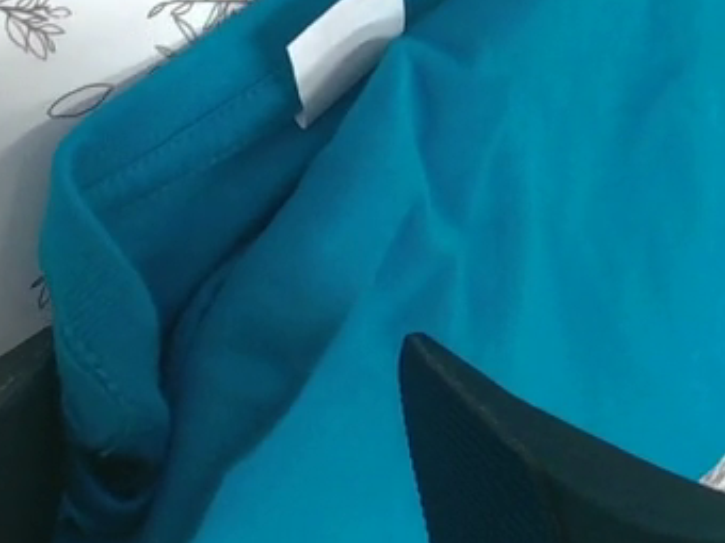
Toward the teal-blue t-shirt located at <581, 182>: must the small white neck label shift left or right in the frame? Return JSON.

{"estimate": "right"}

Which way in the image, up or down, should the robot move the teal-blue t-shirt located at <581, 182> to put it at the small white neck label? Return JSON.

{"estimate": "up"}

